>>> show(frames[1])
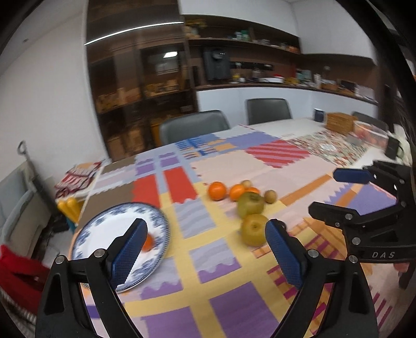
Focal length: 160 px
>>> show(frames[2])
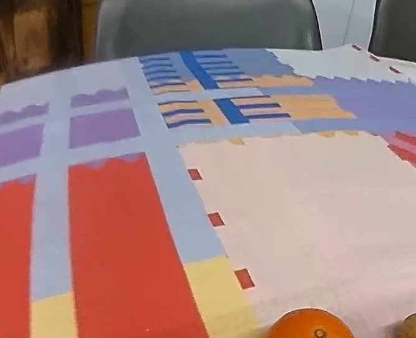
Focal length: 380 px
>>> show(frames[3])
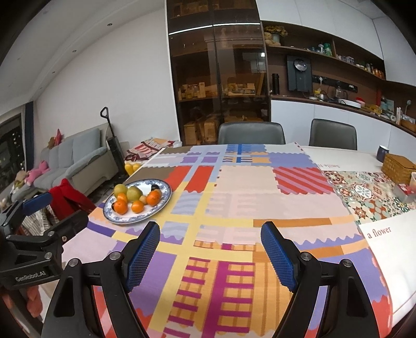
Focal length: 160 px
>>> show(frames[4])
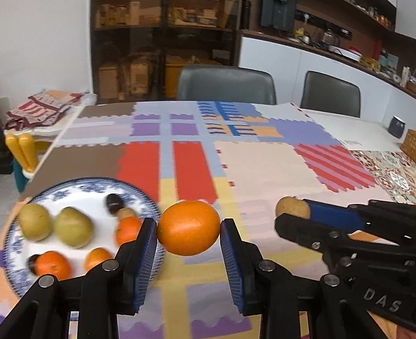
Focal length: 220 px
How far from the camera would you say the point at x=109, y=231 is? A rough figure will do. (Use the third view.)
333 mm

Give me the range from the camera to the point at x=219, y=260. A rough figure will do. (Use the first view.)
212 mm

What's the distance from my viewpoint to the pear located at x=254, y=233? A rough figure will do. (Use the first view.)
201 mm

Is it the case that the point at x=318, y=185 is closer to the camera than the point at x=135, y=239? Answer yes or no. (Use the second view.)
no

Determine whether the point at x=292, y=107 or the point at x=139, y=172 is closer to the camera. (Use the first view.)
the point at x=139, y=172

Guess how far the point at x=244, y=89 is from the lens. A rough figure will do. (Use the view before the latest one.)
1289 mm

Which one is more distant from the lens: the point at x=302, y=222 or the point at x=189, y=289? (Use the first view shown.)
the point at x=302, y=222

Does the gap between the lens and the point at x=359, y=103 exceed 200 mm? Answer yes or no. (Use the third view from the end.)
yes

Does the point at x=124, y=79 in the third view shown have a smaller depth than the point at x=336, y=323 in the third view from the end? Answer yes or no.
no

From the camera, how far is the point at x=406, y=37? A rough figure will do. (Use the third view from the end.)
785 mm

